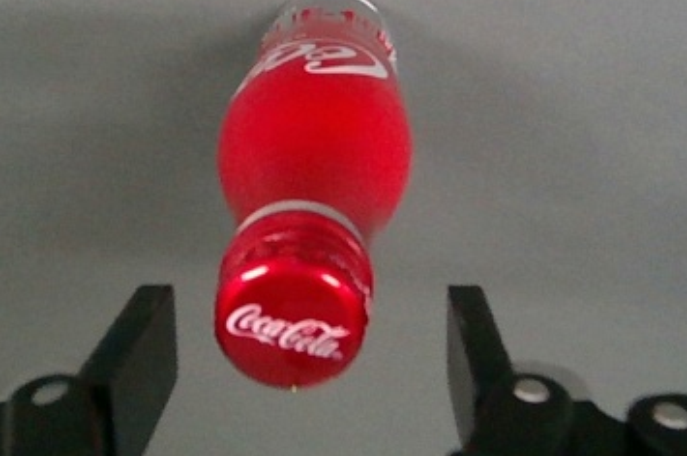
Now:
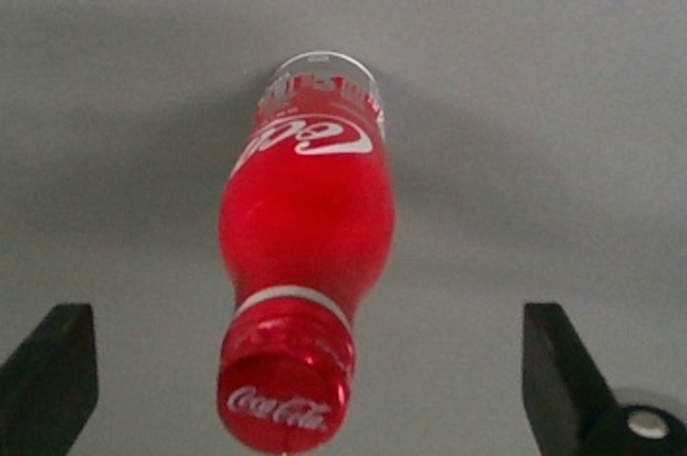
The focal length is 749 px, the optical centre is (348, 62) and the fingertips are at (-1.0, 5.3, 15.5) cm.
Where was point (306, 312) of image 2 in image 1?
[318, 226]
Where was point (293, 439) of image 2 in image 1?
[303, 369]
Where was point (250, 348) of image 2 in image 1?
[255, 263]
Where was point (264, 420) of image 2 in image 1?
[269, 344]
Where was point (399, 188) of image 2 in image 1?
[415, 128]
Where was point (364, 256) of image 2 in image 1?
[381, 177]
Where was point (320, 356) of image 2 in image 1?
[334, 272]
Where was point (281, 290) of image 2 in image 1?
[290, 205]
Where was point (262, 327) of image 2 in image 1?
[268, 240]
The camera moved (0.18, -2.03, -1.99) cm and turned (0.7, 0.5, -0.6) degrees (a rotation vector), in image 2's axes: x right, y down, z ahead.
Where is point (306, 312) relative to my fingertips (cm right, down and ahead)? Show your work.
Match in image 1: (318, 226)
Lens distortion: small
Without the rotation = (318, 226) rotated by (-0.7, -0.5, 0.6) degrees = (310, 235)
Disparity in y = 235 - 312 = -77 px
Pixels from centre = 235 - 62 = 173 px
Depth = (focal length * move down - pixels from centre * move ahead) / disparity = (749 * (-2.03) - 173 * (-1.99)) / (-77) = (-1520.47 - (-344.27)) / (-77) = -1176.2 / (-77) = 15.3 cm
Right of the camera = (x - centre x) * depth / focal length = (306 - 348) * 15.3 / 749 = -0.9 cm
Down from the camera = (y - centre y) * depth / focal length = (312 - 62) * 15.3 / 749 = 5.1 cm
From the fingertips = (right, down, depth) - fingertips = (-0.9, 5.1, 15.3) - (-1.0, 5.3, 15.5) = (0.1, -0.2, -0.2) cm
Between the fingers? yes
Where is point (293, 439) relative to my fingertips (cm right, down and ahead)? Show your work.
Match in image 1: (303, 369)
Lens distortion: small
Without the rotation = (303, 369) rotated by (-0.7, -0.5, 0.6) degrees = (293, 379)
Disparity in y = 379 - 439 = -60 px
Pixels from centre = 379 - 62 = 317 px
Depth = (focal length * move down - pixels from centre * move ahead) / disparity = (749 * (-2.03) - 317 * (-1.99)) / (-60) = (-1520.47 - (-630.83)) / (-60) = -889.64 / (-60) = 14.8 cm
Right of the camera = (x - centre x) * depth / focal length = (293 - 348) * 14.8 / 749 = -1.1 cm
Down from the camera = (y - centre y) * depth / focal length = (439 - 62) * 14.8 / 749 = 7.4 cm
From the fingertips = (right, down, depth) - fingertips = (-1.1, 7.4, 14.8) - (-1.0, 5.3, 15.5) = (-0.1, 2.1, -0.7) cm
Between the fingers? no
